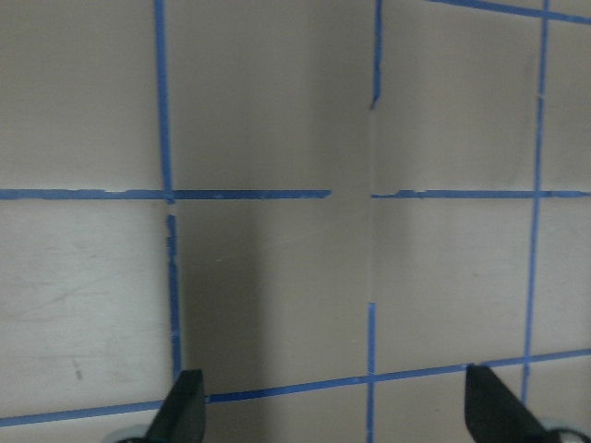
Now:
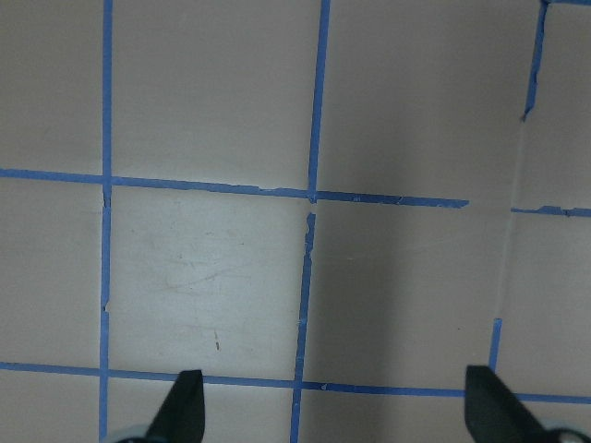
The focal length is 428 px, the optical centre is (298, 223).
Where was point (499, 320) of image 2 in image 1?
[372, 305]
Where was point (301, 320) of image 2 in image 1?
[173, 333]
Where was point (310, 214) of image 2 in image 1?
[170, 216]
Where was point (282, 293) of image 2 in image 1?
[146, 305]
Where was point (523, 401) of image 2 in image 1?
[402, 378]
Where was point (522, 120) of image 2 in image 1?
[371, 108]
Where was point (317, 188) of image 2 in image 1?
[173, 188]
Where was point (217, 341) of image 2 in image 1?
[77, 369]
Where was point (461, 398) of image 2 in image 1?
[345, 386]
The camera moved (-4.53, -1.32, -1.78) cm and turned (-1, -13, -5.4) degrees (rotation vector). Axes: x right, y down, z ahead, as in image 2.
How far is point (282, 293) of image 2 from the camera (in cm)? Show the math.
Match in image 1: (146, 305)
Lens distortion: small
Corrected for the turn = (146, 305) rotated by (1, 13, 5.4) degrees = (243, 284)
Disparity in x = 243 - 282 = -39 px
Pixels from centre = 243 - 298 = -55 px
Depth = (focal length × move right - pixels from centre × move ahead) / disparity = (428 × (-4.53) - (-55) × (-1.78)) / (-39) = (-1938.84 - 97.9) / (-39) = -2036.74 / (-39) = 52.2 cm
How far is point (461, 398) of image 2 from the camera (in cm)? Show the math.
Match in image 1: (345, 386)
Lens distortion: small
Corrected for the turn = (345, 386) rotated by (1, 13, 5.4) degrees = (430, 394)
Disparity in x = 430 - 461 = -31 px
Pixels from centre = 430 - 298 = 132 px
Depth = (focal length × move right - pixels from centre × move ahead) / disparity = (428 × (-4.53) - 132 × (-1.78)) / (-31) = (-1938.84 - (-234.96)) / (-31) = -1703.88 / (-31) = 55.0 cm
